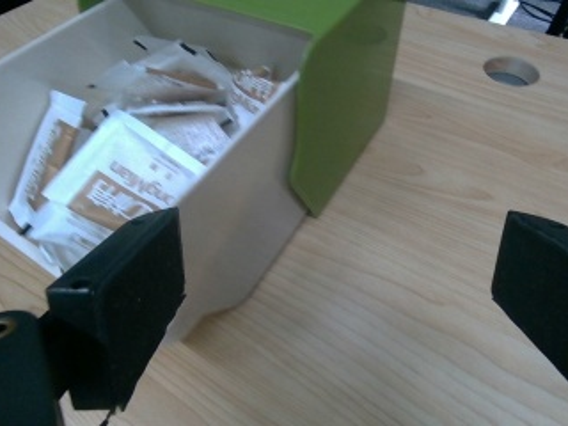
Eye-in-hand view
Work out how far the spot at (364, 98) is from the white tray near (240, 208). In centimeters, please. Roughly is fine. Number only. 12
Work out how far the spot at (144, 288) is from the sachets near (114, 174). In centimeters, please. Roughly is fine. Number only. 11
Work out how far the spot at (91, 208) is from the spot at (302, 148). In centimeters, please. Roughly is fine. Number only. 10
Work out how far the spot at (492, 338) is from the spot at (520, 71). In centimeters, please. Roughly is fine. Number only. 28
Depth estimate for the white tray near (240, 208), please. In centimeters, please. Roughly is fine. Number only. 17
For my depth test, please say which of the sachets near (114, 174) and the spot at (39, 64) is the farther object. spot at (39, 64)
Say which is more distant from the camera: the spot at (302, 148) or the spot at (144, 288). spot at (302, 148)
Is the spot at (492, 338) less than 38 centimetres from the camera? Yes
